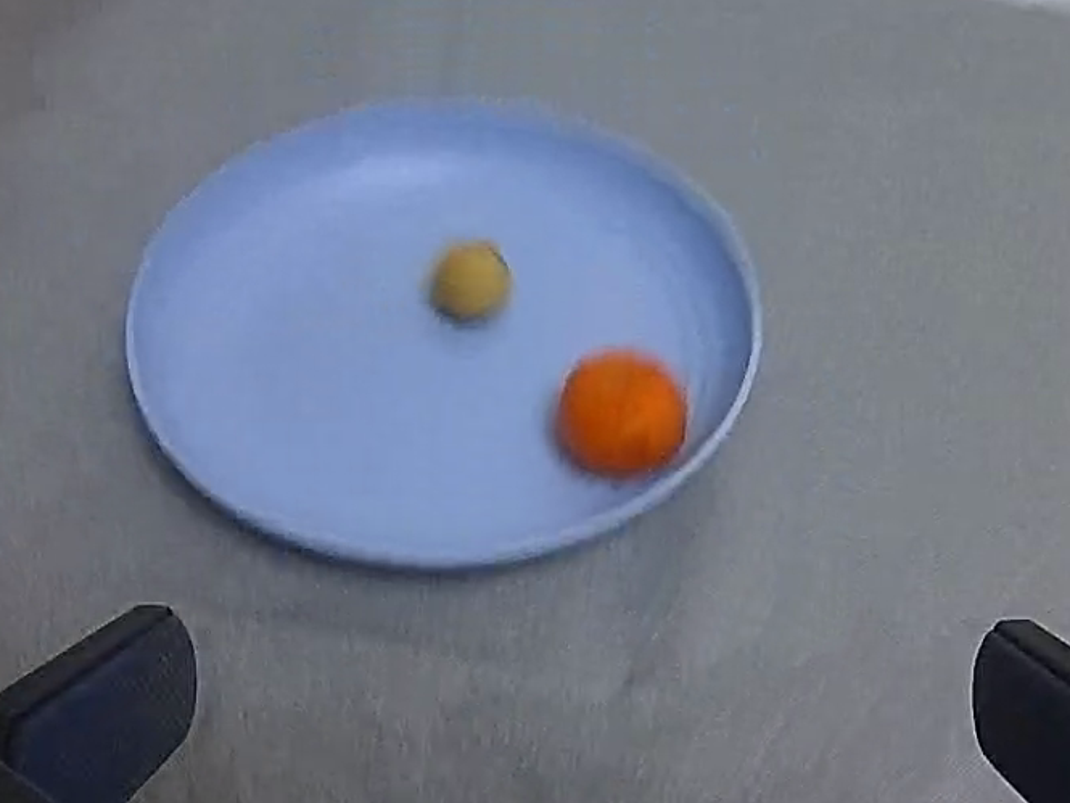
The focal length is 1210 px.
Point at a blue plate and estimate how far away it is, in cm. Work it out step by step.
Pixel: (296, 375)
Edges: (126, 335), (760, 335)
Apparent size = 760 − 126 = 634 px
True size ≈ 19.8 cm
Depth = focal length × true size / apparent size = 1210 × 19.8 / 634 = 37.8 cm
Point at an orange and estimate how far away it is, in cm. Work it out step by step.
Pixel: (618, 419)
Edges: (555, 413), (686, 413)
Apparent size = 686 − 555 = 131 px
True size ≈ 3.8 cm
Depth = focal length × true size / apparent size = 1210 × 3.8 / 131 = 35.1 cm
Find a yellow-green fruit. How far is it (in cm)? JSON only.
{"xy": [467, 288], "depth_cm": 39.0}
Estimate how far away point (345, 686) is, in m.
0.307
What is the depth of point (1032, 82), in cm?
51.8
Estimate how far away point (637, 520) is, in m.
0.348
